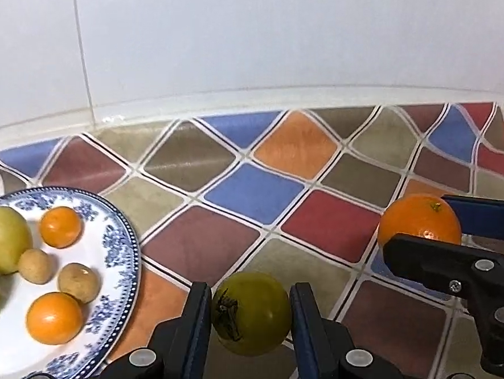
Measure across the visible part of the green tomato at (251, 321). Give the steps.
True span ≈ 2.9 cm
Edges: (251, 271), (251, 357)
Span in the image = 357 − 271 = 86 px
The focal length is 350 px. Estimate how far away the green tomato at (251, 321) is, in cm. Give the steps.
Distance from the camera = focal length × true span ÷ span in the image = 350 × 2.9 ÷ 86 = 11.8 cm
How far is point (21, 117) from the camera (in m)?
0.300
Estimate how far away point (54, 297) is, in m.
0.181
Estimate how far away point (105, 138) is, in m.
0.314
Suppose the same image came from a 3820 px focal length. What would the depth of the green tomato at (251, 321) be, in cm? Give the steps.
Distance from the camera = focal length × true span ÷ span in the image = 3820 × 2.9 ÷ 86 = 128.8 cm
